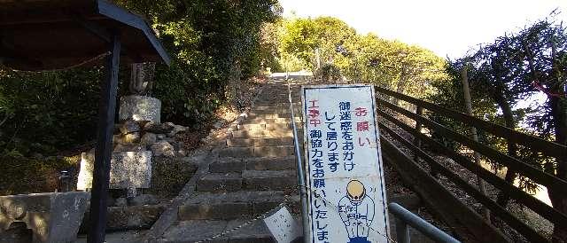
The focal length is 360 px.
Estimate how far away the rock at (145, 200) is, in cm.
530.5
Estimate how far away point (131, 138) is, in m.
7.055
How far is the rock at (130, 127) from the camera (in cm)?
713.7
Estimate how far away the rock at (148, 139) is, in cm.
714.8
